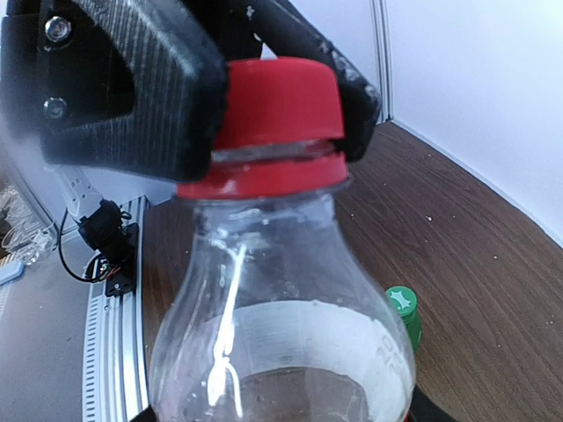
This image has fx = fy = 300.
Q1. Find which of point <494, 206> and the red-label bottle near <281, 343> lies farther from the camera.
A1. Point <494, 206>

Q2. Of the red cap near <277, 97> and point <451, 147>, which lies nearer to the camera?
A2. The red cap near <277, 97>

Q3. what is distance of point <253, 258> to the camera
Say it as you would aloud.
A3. Fifty-nine millimetres

